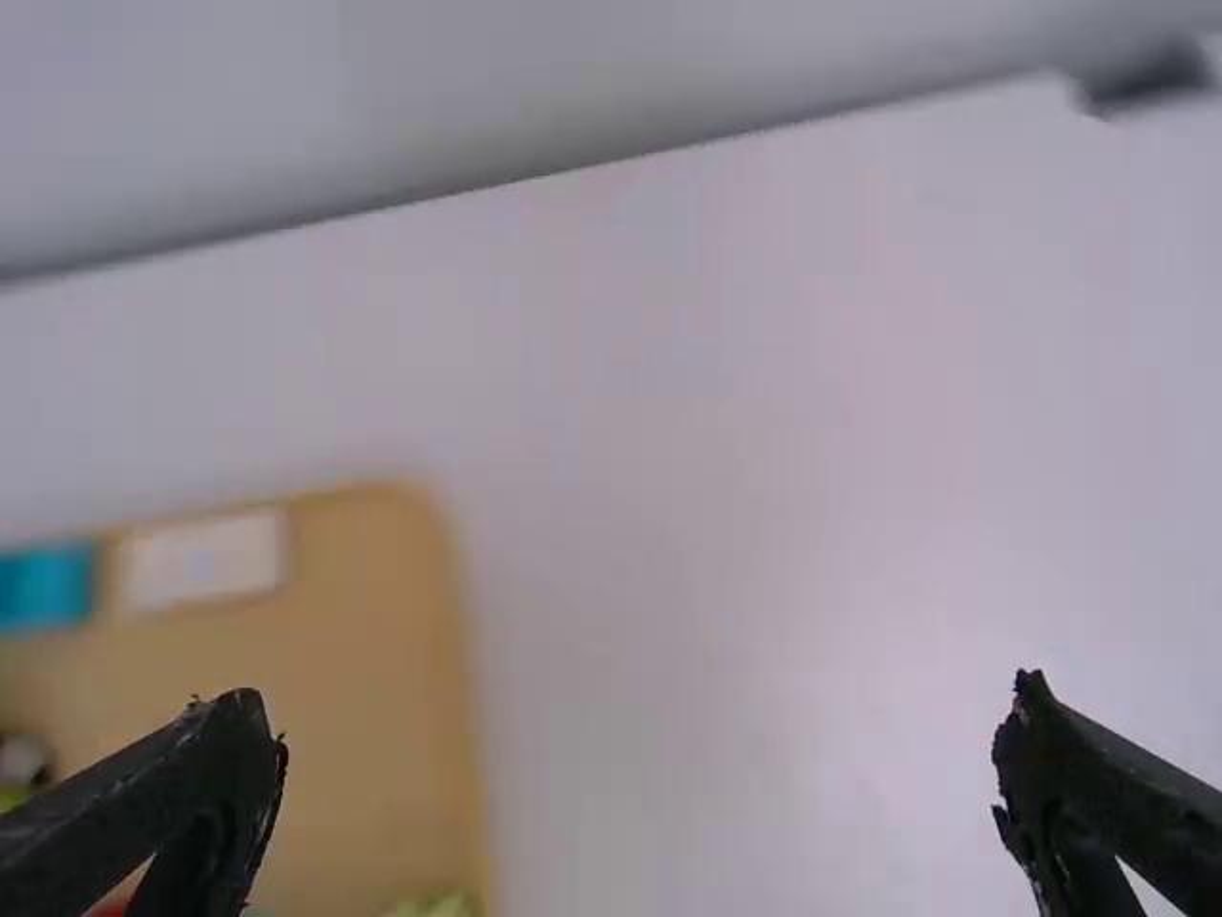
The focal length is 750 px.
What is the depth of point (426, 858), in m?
0.28
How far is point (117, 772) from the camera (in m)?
0.07
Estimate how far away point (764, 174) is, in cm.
35.0
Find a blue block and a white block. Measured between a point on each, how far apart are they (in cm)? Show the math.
Blue block: pixel (39, 587), depth ≈ 29.7 cm
White block: pixel (197, 558), depth ≈ 30.6 cm
Difference across the image ≈ 6.0 cm
Depth difference = 30.6 - 29.7 = 0.9 cm
Total distance = √(difference across the image² + depth difference²) = √(6.0² + 0.9²) = 6.1 cm
